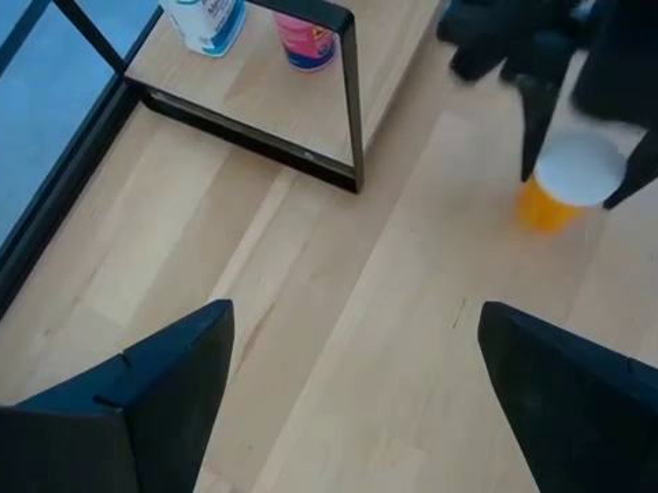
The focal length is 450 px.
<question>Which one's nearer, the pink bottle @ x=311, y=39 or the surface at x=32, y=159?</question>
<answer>The pink bottle @ x=311, y=39.</answer>
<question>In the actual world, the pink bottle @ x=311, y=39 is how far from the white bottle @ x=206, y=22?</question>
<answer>About 7.6 cm.</answer>
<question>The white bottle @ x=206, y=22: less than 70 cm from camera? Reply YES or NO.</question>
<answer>YES.</answer>
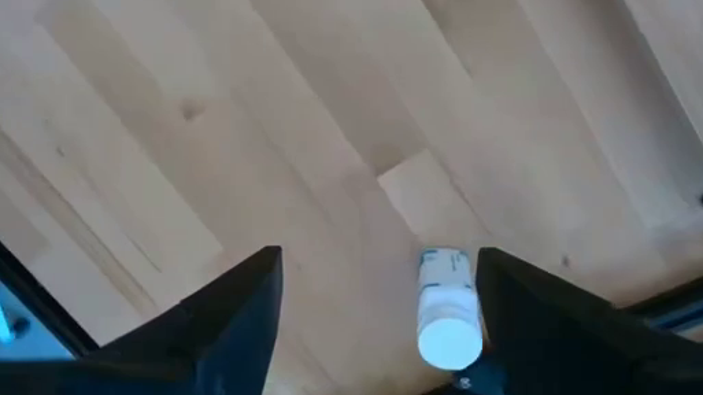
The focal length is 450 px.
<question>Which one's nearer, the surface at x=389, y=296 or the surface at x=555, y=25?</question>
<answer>The surface at x=555, y=25.</answer>
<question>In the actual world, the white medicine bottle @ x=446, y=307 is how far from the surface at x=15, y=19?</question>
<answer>About 37.4 cm.</answer>
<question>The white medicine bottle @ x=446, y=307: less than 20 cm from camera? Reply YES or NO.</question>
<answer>NO.</answer>
